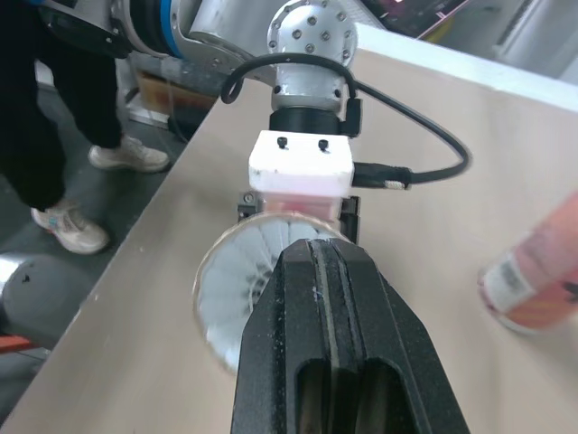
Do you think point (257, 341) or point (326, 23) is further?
point (326, 23)

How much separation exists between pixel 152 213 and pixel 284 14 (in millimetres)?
188

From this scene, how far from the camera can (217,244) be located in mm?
128

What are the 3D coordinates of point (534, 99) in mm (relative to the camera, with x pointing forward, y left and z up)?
(561, -380, 189)

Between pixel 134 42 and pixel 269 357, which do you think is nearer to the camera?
pixel 269 357

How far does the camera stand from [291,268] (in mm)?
74

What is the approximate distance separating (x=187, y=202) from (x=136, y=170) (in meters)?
1.08

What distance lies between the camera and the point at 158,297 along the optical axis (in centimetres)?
26.0

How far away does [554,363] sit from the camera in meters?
0.28

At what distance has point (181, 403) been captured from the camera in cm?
22.0

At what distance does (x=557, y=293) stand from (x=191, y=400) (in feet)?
0.84

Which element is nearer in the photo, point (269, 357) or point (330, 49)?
point (269, 357)

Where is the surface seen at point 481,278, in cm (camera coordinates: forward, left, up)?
(32.1, -17.0, -5.3)

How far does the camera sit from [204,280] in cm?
13.0

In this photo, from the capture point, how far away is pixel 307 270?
2.92 inches

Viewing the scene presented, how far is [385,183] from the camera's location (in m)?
0.19

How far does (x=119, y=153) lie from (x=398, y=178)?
1.25 meters
